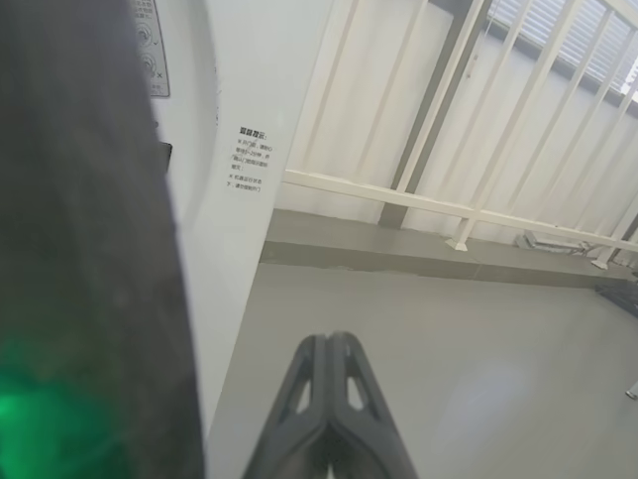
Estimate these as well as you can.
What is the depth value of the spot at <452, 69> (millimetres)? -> 1269 mm
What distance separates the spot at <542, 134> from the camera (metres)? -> 1.448 m
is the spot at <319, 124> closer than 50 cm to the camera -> no
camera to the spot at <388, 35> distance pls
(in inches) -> 47.1 in
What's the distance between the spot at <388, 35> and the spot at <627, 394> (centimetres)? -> 100.3 cm
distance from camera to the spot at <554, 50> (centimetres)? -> 130.7 cm
